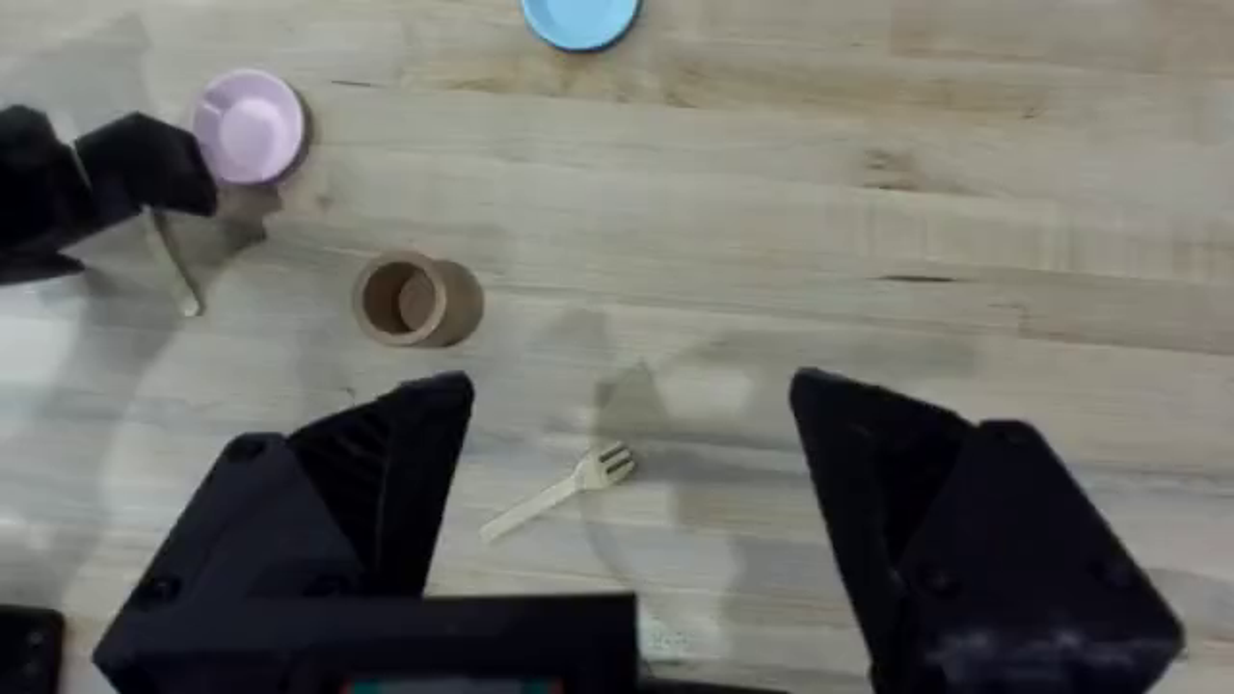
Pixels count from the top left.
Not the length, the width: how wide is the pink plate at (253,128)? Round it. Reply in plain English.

Looks like 8 cm.

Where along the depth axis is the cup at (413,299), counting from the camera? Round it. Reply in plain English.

46 cm from the camera.

